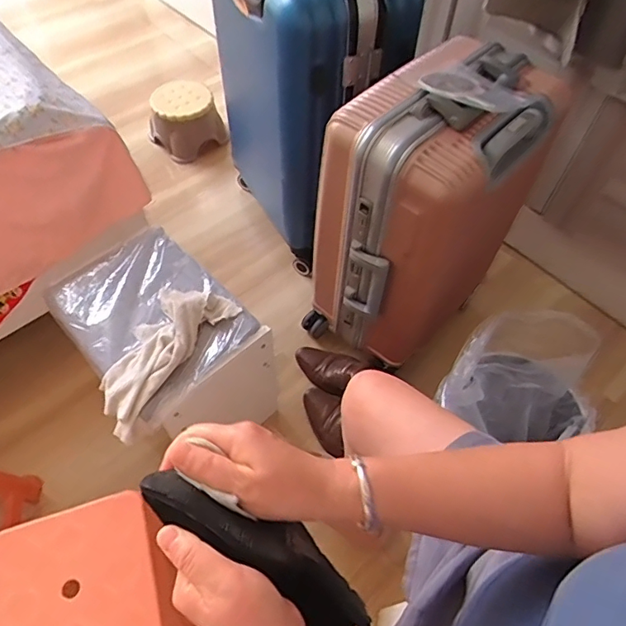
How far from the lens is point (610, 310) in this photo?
1.308 metres

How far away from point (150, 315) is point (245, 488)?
0.567m

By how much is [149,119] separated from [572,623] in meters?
1.803

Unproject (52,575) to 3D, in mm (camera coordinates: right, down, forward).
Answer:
(-365, 367, 699)

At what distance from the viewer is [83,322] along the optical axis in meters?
0.816

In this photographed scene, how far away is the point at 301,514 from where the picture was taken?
1.083 ft

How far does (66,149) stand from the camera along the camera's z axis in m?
0.893

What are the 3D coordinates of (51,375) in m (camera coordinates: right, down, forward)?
(-0.530, 0.126, 1.011)

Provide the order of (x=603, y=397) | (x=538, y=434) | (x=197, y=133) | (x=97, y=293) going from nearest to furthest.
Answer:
(x=97, y=293) → (x=538, y=434) → (x=603, y=397) → (x=197, y=133)

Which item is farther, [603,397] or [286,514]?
[603,397]

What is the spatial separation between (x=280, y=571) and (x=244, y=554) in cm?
2.9

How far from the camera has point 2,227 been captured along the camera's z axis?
0.904 metres

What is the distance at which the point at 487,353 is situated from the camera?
35.59 inches

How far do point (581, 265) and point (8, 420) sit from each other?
137.6 centimetres

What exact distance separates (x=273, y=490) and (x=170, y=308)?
541mm

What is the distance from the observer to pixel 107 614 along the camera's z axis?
0.684 m

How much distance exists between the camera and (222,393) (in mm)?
1124

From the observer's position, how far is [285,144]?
109.4cm

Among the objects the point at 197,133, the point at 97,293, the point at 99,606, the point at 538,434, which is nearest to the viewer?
the point at 99,606

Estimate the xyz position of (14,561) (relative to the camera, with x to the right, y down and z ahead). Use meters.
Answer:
(-0.417, 0.348, 0.697)

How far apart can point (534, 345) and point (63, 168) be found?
0.900m

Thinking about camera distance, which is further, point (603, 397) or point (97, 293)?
point (603, 397)

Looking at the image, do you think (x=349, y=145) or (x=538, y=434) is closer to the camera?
(x=349, y=145)
